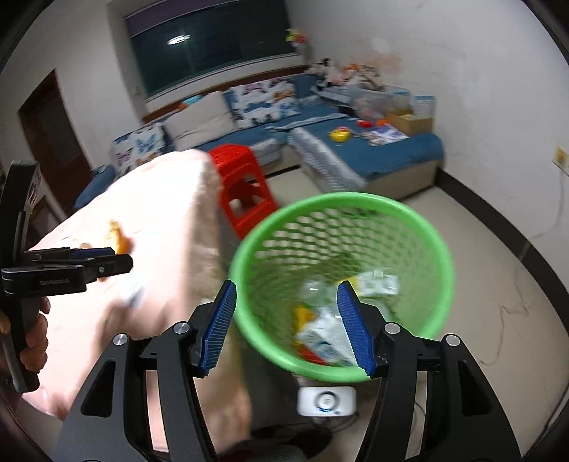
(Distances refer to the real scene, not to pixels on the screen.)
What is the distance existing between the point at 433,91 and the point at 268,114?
1347mm

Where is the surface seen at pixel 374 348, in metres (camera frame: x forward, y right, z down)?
(0.068, 0.032, 0.044)

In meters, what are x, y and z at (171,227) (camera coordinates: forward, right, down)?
(0.314, -0.183, -0.002)

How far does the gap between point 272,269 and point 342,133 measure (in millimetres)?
1070

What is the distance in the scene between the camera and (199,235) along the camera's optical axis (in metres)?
0.324

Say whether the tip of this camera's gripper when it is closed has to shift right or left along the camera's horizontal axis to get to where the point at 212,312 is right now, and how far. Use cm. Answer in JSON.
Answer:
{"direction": "left", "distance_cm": 3.3}

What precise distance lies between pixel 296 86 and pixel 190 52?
150.8 cm

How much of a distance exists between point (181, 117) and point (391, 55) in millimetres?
1799

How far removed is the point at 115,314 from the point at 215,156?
3.067 ft

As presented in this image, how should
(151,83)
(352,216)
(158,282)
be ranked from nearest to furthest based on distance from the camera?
(158,282)
(352,216)
(151,83)

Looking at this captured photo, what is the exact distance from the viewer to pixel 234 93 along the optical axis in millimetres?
1704

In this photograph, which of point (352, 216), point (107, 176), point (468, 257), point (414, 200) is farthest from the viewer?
point (107, 176)

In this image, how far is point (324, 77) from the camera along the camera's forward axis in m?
1.746

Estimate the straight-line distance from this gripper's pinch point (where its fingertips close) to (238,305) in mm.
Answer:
120

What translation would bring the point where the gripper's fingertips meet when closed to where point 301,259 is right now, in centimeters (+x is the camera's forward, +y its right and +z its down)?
(25.3, 2.5, 1.6)

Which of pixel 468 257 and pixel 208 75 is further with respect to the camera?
pixel 208 75

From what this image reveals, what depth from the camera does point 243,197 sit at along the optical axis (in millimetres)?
1352

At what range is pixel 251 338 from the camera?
196mm

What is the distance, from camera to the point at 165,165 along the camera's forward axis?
1.768 feet

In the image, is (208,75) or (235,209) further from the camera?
(208,75)

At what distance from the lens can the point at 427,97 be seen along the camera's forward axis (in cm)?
92.4

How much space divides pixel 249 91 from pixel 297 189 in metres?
1.100

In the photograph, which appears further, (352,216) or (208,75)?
(208,75)

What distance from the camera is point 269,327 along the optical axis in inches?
10.58

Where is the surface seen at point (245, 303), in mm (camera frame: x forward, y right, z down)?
(231, -45, 82)

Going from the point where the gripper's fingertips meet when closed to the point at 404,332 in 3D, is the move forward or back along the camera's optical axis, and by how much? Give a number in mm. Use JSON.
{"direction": "back", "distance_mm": 60}

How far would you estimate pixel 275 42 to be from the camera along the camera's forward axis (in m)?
2.081
